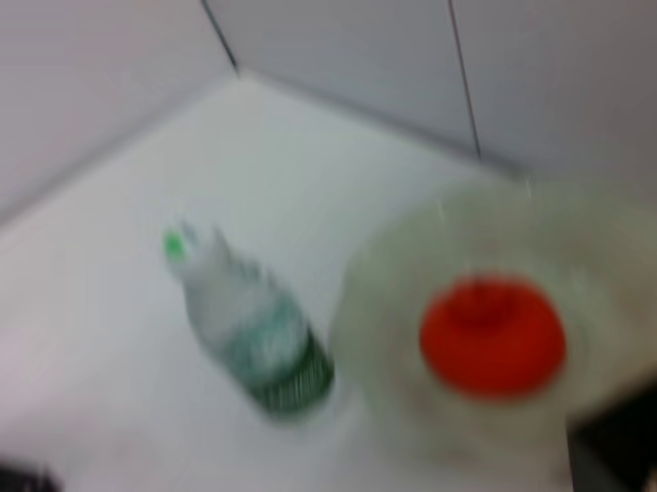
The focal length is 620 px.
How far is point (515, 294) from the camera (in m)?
0.358
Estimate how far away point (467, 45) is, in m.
0.469
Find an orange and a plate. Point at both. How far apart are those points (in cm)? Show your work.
Orange: at (493, 338), depth ≈ 35.8 cm
Plate: at (400, 277), depth ≈ 42.9 cm
Offset in the image plane ≈ 5.5 cm
Depth offset = 42.9 − 35.8 = 7.1 cm
Straight-line distance = √(offset in the image plane² + depth offset²) = √(5.5² + 7.1²) = 9.0 cm
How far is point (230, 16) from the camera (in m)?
0.739
